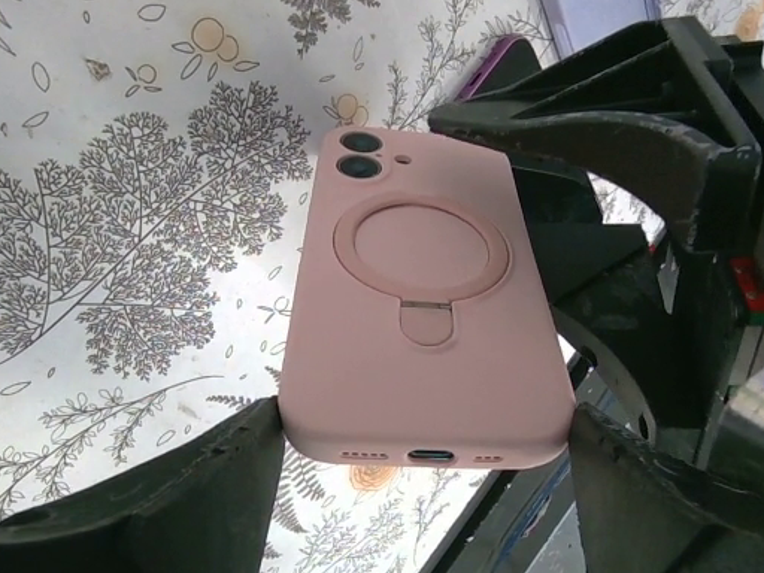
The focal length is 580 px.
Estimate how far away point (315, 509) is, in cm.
31.7
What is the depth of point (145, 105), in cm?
18.8
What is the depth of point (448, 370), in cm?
14.7
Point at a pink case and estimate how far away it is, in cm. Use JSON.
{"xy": [423, 348], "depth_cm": 15.1}
